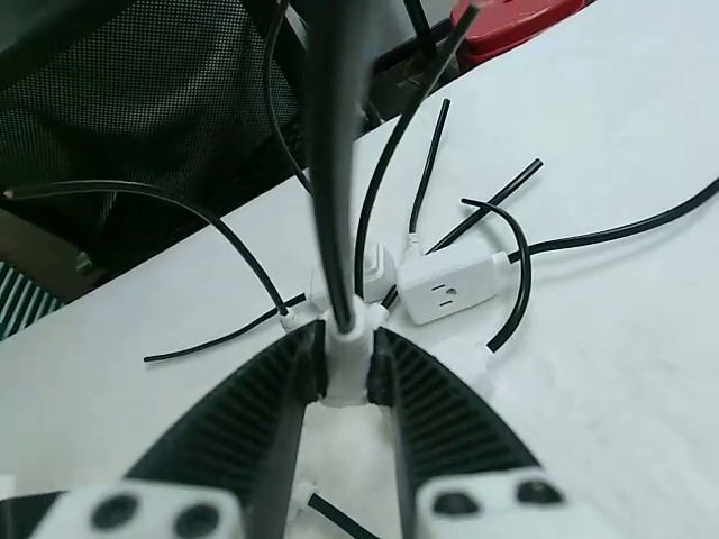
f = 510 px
I'd like to know the distance between pixel (342, 288) and the white two-prong plug at (346, 365).
30 millimeters.
What distance separates the white two-prong plug at (346, 365) from the camera?
124 millimeters.
Depth to pixel (336, 107), please.
64 millimeters.
Let me know the depth of pixel (694, 465).
179 millimeters.
How much distance separates the camera from pixel (617, 184)?
271 millimeters.
Pixel (336, 107) to pixel (654, 307), how far?
209 millimeters.
Which of pixel (654, 307) and pixel (342, 288) is the camera farther from?
Pixel (654, 307).
From the camera, how far is pixel (307, 418)?
270 millimeters.
